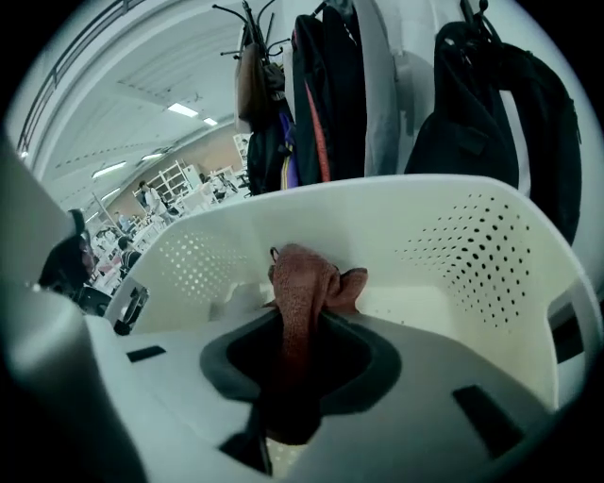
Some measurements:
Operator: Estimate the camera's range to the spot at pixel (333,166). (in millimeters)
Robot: 411 millimeters
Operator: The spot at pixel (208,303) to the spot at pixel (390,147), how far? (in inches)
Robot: 17.7 inches
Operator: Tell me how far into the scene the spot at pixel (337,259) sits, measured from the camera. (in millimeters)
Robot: 139 millimeters
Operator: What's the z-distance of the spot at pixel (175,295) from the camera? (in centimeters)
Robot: 14.4 centimeters
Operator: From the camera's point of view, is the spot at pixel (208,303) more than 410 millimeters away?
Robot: No
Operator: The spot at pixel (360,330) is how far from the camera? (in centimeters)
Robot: 7.0 centimeters
